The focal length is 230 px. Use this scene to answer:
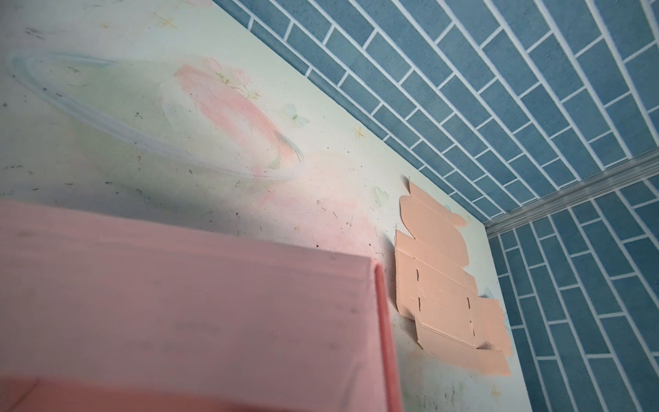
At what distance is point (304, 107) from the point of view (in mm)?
406

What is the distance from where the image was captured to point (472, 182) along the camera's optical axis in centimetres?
61.0

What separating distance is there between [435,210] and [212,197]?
0.453 metres

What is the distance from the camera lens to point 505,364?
387 mm

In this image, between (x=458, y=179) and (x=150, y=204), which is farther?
(x=458, y=179)

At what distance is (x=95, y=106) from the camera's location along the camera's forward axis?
21.9 cm

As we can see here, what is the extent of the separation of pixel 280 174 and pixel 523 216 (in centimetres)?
67.8

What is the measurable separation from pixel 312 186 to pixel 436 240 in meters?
0.286

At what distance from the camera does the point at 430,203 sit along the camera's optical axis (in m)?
0.527

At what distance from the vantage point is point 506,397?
0.400 m

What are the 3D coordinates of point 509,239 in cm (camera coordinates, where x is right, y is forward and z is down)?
(49.6, 66.3, 6.4)

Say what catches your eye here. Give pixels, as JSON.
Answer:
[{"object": "box wall", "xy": [178, 303]}]

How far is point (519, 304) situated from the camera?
1.885 ft

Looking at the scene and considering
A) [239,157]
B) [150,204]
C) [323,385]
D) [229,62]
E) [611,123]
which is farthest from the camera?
[611,123]

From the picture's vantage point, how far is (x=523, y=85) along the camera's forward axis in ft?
1.408

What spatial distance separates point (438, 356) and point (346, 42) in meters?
0.516

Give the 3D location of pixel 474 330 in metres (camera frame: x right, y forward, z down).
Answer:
(0.252, 0.422, 0.195)

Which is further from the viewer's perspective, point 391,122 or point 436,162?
point 436,162
